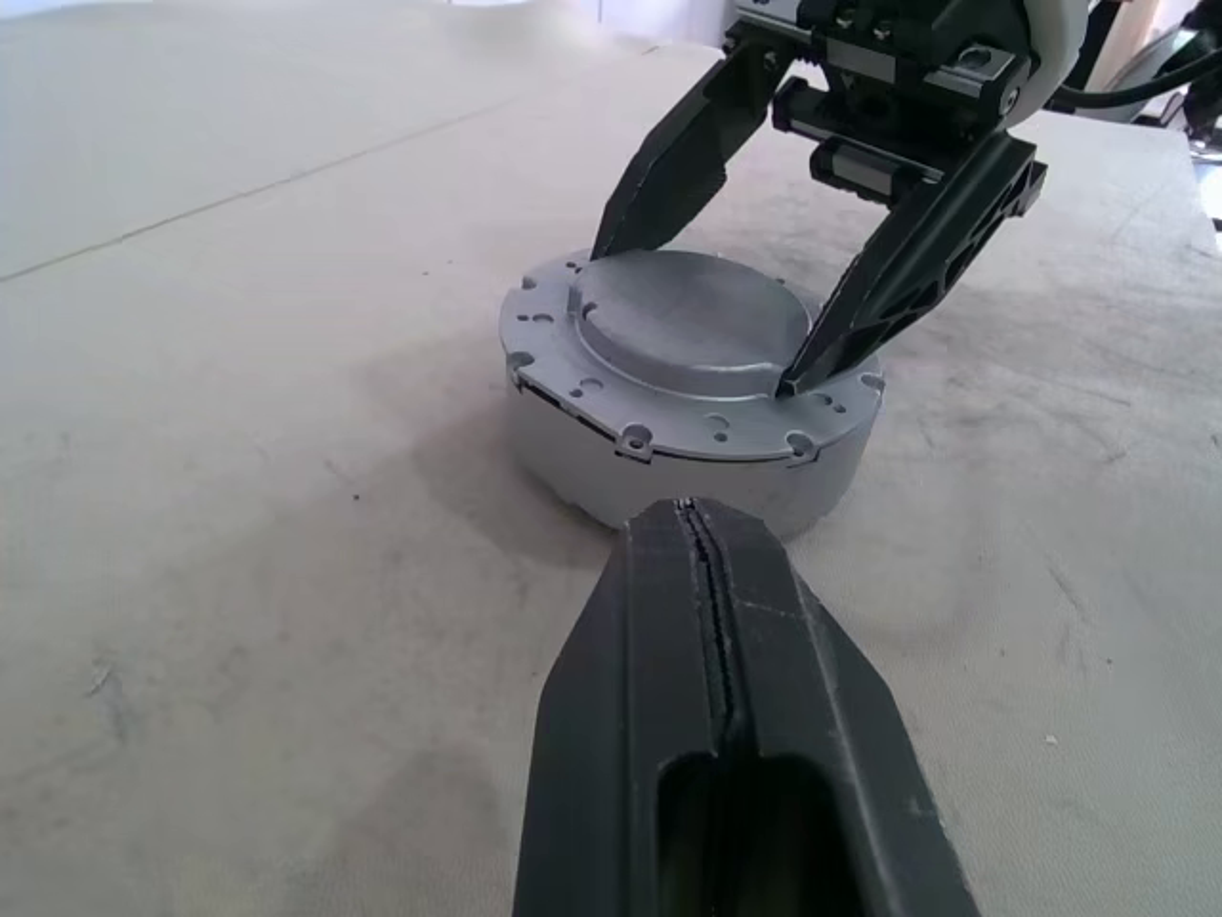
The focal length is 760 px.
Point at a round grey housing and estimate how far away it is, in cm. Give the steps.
Pixel: (646, 358)
Endpoints: (508, 380), (880, 402)
Apparent size = sqrt((880 - 508)^2 + (402 - 380)^2) = 373 px
Physical size: about 8.5 cm
Distance from the camera = focal length * physical size / apparent size = 760 * 8.5 / 373 = 17.3 cm
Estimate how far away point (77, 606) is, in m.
0.146
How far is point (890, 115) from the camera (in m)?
0.194
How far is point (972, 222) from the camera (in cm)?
16.4
